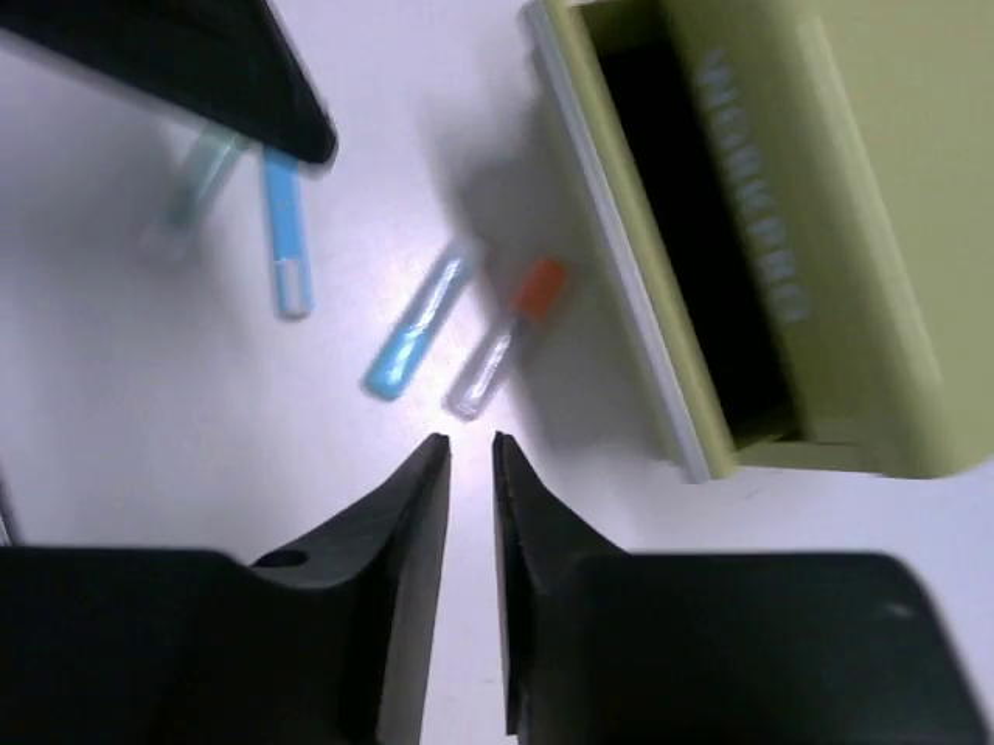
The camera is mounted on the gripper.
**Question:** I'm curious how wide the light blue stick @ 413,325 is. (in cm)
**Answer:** Just about 2.6 cm.

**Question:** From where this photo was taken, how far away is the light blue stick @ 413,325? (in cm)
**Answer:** I'd estimate 39.4 cm.

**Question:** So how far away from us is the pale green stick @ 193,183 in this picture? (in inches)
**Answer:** The depth is 14.4 in.

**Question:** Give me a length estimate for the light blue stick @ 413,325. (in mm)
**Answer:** I make the light blue stick @ 413,325 about 121 mm.

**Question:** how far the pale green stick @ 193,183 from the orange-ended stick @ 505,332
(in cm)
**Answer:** My estimate is 21.3 cm.

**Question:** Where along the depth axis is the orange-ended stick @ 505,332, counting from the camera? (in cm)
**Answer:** Around 40.7 cm.

